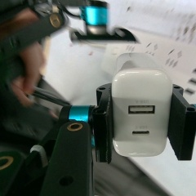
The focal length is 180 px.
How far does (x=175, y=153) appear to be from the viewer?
0.288 ft

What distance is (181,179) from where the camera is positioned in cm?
25.0

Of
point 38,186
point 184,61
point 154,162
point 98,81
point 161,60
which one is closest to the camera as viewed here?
point 38,186

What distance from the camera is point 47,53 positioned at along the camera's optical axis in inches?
23.70

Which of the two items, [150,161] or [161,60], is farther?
[150,161]

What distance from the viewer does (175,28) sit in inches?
10.37

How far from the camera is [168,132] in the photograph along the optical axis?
0.326 ft

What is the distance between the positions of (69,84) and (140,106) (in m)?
0.414

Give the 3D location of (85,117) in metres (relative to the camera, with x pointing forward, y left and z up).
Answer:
(0.090, 0.006, -0.010)

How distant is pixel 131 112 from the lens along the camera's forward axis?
96 mm

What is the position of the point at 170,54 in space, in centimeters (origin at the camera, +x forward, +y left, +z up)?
(23.9, -10.2, 6.2)

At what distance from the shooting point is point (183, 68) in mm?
224

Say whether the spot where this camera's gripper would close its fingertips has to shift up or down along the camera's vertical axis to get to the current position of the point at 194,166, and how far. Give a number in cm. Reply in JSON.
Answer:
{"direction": "down", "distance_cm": 9.1}

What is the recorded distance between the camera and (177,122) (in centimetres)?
8.5

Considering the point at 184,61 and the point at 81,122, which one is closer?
the point at 81,122

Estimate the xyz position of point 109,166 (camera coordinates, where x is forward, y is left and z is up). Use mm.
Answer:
(558, -39, -215)

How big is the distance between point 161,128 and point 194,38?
0.204m

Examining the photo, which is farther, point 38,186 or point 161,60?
point 161,60

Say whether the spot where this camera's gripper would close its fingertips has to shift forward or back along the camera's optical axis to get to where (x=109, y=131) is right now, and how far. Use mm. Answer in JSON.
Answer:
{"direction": "back", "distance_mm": 25}

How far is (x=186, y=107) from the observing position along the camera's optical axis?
0.077 meters

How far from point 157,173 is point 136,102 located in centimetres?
23.7

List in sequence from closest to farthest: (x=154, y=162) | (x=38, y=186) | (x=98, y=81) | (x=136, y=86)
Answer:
(x=38, y=186) → (x=136, y=86) → (x=154, y=162) → (x=98, y=81)

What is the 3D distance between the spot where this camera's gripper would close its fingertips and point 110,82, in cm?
26.3

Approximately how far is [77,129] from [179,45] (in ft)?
0.701

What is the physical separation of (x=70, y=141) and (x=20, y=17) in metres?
0.086

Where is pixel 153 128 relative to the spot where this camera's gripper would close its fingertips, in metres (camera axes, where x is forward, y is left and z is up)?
(-0.012, -0.008, -0.011)

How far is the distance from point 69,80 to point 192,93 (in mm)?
341
